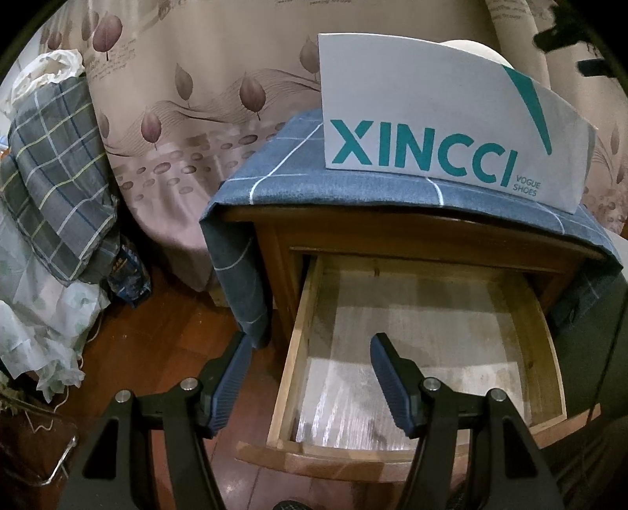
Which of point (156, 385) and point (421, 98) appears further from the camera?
point (156, 385)

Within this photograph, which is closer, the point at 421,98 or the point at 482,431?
the point at 482,431

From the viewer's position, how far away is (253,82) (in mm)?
388

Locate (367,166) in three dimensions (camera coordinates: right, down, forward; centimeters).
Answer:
(4.6, -8.1, 17.3)

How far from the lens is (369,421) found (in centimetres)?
23.6

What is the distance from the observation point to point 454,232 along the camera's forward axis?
0.159 m

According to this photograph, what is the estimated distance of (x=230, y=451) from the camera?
15.59 inches

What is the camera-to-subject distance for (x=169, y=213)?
1.737 ft

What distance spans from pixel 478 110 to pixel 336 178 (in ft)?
0.417

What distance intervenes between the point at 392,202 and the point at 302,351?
0.194m

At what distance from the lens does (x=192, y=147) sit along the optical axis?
0.450 metres

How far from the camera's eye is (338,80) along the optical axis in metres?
0.130

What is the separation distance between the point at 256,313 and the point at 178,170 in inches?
16.63

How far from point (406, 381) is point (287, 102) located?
56.0 centimetres

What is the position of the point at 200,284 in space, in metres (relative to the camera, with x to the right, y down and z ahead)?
(-0.297, 0.040, 0.609)

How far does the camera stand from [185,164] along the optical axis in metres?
0.479

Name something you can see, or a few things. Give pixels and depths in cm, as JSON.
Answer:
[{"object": "box", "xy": [432, 118], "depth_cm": 13.3}, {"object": "wooden floor", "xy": [157, 345], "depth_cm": 59.2}, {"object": "blue checked cloth", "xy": [275, 184], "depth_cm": 15.8}]

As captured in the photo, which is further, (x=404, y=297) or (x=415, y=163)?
(x=404, y=297)
